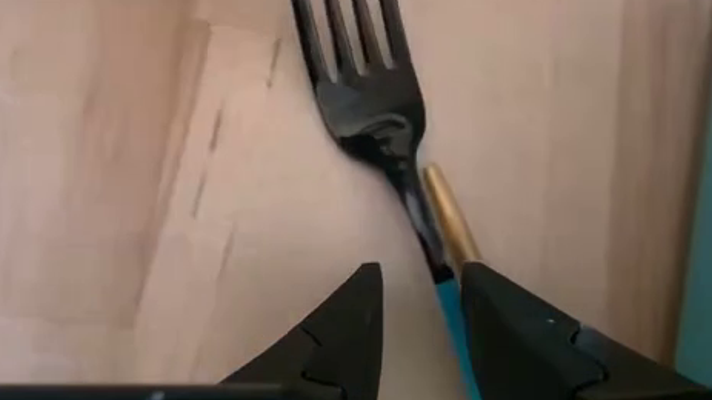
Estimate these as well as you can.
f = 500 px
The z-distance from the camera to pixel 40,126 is 4.4 in.
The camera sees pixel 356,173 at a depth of 4.7 in.
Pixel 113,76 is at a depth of 4.5 in.
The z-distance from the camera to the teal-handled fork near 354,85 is 4.7 in.
